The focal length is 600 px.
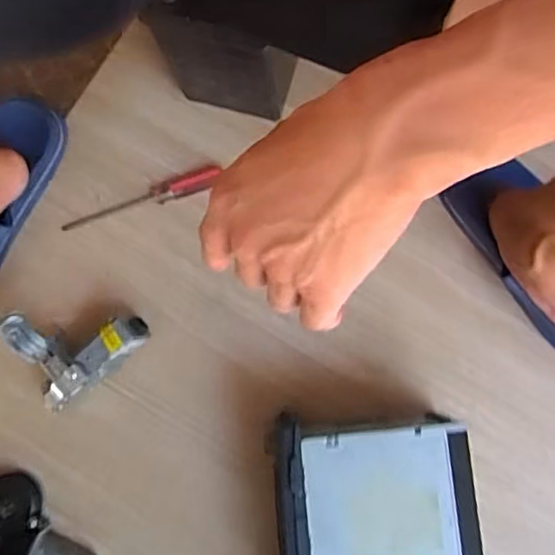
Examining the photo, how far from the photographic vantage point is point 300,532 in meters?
0.54

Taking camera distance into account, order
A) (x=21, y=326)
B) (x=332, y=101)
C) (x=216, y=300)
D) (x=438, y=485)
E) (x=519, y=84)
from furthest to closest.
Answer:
(x=216, y=300) → (x=21, y=326) → (x=438, y=485) → (x=332, y=101) → (x=519, y=84)

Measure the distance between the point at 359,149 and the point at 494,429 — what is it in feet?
1.68

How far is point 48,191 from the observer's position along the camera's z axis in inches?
28.44

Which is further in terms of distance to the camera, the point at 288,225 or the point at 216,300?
the point at 216,300

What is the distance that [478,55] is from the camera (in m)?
0.21

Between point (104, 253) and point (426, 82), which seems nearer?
point (426, 82)

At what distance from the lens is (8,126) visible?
0.70 m

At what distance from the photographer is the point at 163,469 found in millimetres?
678

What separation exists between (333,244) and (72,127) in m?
0.57

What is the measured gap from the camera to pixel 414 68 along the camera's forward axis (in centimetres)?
21.9

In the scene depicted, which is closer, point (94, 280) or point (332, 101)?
point (332, 101)

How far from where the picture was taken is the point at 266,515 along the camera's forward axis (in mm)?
650

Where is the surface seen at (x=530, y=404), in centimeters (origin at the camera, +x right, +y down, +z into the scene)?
(27.5, 13.7, 64.7)

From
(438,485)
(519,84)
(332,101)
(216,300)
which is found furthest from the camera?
(216,300)

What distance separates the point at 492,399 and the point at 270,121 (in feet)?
1.34

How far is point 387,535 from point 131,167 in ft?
1.59

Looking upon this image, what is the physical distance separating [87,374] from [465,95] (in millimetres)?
522

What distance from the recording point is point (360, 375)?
69.0 centimetres

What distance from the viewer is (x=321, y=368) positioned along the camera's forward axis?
27.36 inches

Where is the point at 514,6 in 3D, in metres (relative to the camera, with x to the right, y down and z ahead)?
(0.084, -0.096, 0.206)

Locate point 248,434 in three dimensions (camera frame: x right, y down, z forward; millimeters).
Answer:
(-31, 171, 674)
